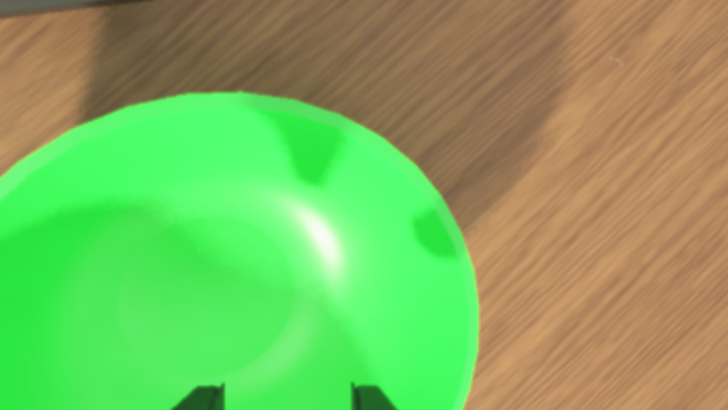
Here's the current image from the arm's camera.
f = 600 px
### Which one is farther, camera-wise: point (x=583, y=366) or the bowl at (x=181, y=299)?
point (x=583, y=366)

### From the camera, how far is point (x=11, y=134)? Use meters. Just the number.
0.159

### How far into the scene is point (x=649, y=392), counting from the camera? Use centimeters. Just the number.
27.3

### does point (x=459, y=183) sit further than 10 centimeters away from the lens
Yes.

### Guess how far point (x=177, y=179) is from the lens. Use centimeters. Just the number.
16.9

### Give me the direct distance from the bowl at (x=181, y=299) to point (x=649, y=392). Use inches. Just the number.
8.3

